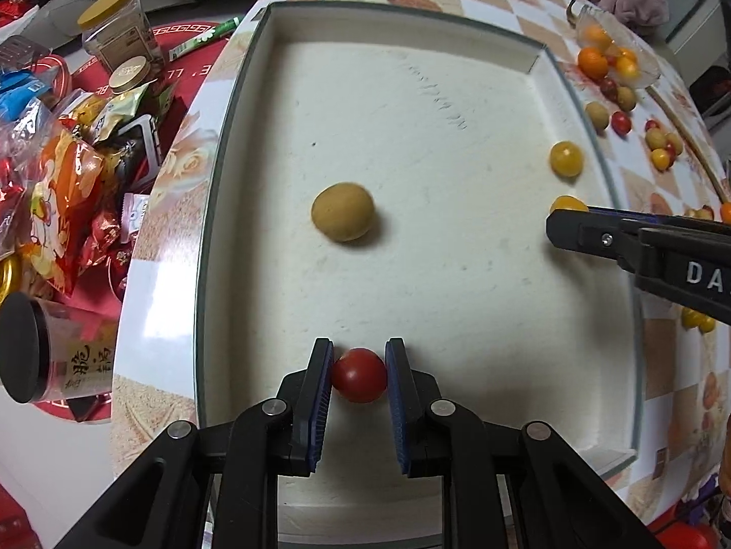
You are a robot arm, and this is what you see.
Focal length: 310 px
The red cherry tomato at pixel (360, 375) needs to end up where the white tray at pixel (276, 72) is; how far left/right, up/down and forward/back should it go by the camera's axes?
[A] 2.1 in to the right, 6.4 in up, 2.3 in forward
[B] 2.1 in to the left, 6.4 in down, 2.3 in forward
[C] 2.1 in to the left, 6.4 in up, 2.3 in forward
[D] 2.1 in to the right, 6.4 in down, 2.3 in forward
[C]
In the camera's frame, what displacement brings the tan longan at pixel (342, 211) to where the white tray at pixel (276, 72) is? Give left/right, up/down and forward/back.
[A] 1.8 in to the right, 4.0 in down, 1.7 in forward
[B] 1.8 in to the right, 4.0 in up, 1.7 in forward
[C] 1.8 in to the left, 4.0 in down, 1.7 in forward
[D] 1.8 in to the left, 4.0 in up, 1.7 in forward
[D]
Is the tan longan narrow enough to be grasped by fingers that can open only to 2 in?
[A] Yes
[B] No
[A]
